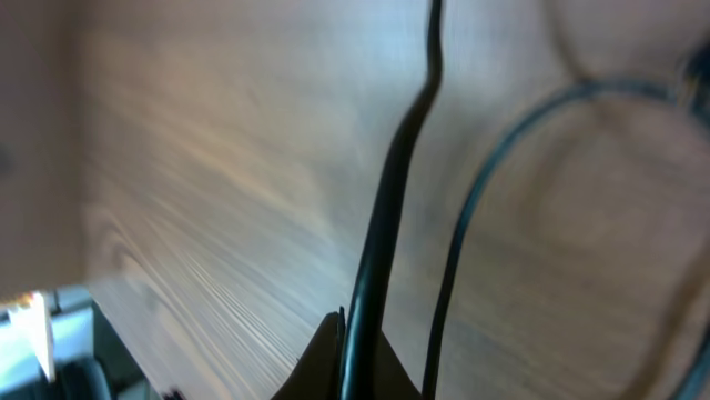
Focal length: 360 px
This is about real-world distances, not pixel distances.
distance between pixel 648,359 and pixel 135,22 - 56.9 cm.
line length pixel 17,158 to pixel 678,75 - 81.0 cm.
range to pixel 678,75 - 14.4 cm.
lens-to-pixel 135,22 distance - 44.1 cm.
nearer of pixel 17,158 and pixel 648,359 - Pixel 648,359.
